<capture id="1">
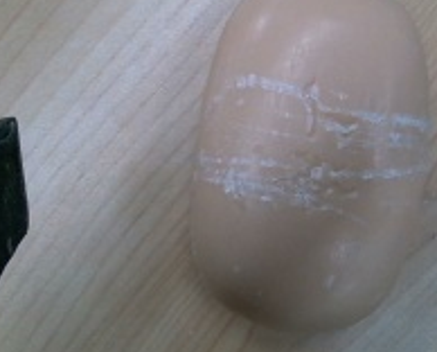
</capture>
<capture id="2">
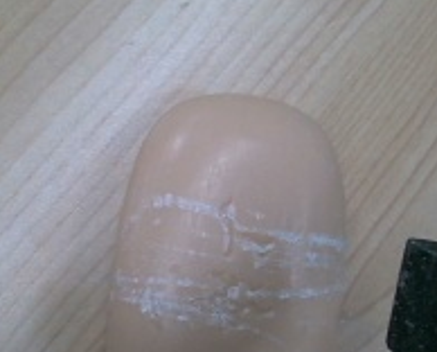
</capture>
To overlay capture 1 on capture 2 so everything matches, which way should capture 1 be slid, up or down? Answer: down
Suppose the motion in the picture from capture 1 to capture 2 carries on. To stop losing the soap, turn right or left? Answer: left
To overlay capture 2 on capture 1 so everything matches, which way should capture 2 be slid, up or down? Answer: up
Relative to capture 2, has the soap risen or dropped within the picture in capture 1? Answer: risen
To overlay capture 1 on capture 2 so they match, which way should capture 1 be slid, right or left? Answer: left
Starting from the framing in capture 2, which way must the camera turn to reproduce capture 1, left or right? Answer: left
